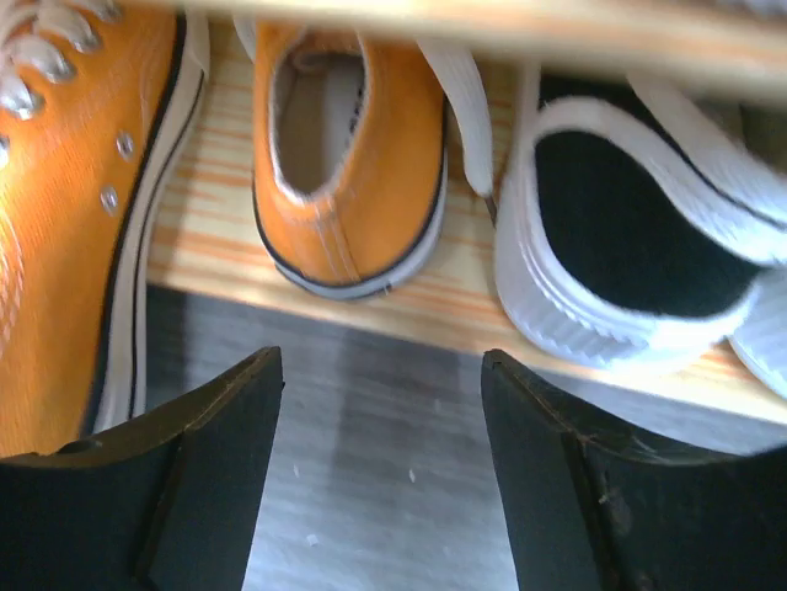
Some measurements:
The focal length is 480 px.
Q1. If the picture were mirrored vertically, on which side of the orange shoe at (344, 160) would the white sole at (588, 317) show up, right or left?
A1. right

Q2. Which side of the orange shoe at (344, 160), left or right in the camera view, faces away from the white sole at (588, 317)?
A2. left

